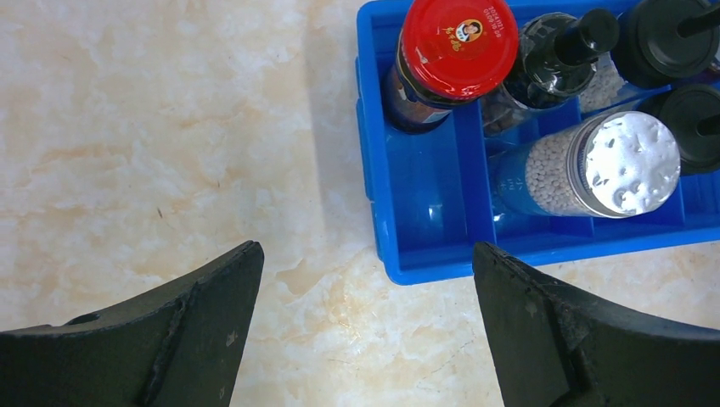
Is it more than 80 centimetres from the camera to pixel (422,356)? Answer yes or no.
No.
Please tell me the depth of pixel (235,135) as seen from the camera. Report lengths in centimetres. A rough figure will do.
33 centimetres.
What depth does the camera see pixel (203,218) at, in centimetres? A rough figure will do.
32 centimetres.
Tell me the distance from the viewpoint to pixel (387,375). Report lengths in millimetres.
340 millimetres.
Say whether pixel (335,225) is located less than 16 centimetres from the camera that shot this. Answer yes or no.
No.
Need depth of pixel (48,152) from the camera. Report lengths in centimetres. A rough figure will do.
31 centimetres.
